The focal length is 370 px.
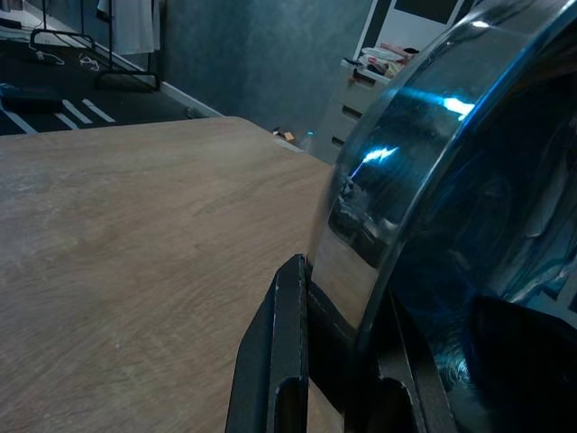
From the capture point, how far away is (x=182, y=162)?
1.640ft

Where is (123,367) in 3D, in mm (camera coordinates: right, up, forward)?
(-113, -102, 241)

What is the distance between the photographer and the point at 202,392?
0.793 feet

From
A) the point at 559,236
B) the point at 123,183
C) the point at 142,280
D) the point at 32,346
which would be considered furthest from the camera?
the point at 123,183

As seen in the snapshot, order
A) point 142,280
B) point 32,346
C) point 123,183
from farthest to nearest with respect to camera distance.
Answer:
1. point 123,183
2. point 142,280
3. point 32,346

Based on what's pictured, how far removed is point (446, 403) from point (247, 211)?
0.393 metres

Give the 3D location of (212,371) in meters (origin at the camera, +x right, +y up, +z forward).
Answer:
(-0.057, -0.111, 0.256)

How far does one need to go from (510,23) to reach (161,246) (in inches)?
13.02

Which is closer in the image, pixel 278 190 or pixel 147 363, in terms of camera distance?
pixel 147 363

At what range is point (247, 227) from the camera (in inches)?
16.36

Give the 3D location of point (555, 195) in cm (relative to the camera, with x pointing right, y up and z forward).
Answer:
(10.2, 0.7, 14.0)

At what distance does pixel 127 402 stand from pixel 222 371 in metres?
0.063

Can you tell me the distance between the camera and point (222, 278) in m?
0.335

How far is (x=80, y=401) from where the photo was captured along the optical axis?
0.216 meters

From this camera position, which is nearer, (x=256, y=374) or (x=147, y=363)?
(x=256, y=374)

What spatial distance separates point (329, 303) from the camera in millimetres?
73

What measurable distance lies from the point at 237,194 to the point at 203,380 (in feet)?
0.864

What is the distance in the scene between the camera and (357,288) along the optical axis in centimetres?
6.9

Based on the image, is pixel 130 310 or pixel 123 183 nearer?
pixel 130 310

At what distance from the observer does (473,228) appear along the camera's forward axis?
13.9cm

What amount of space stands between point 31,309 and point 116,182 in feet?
0.630

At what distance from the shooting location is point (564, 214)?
0.471 ft

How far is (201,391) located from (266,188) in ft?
1.013
